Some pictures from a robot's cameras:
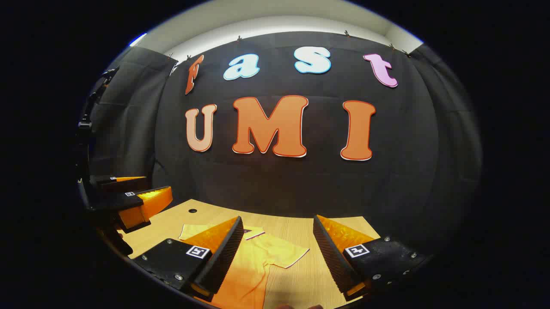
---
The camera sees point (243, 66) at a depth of 56.2 centimeters.
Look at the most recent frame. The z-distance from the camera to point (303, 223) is 57.2 centimeters.
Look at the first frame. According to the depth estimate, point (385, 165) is 49.4 centimeters from the camera.
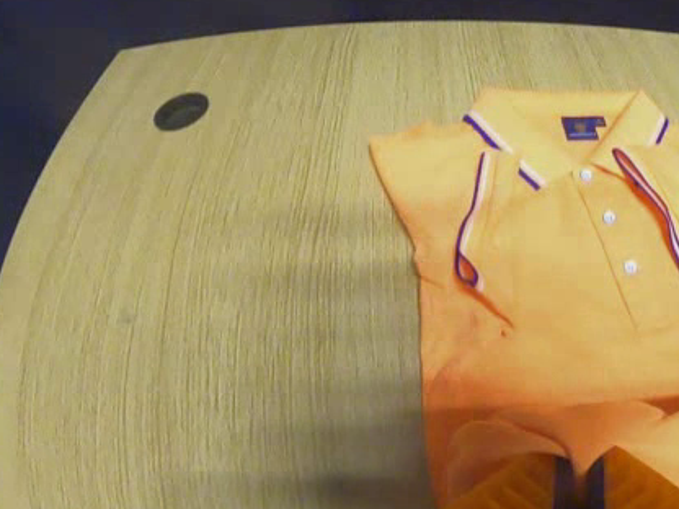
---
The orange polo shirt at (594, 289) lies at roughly 30.9 centimeters from the camera.
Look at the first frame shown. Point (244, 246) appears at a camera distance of 39.4 centimeters.
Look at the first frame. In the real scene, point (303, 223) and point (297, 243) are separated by 16.0 centimeters, point to point.
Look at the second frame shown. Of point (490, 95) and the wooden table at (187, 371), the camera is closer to the wooden table at (187, 371).
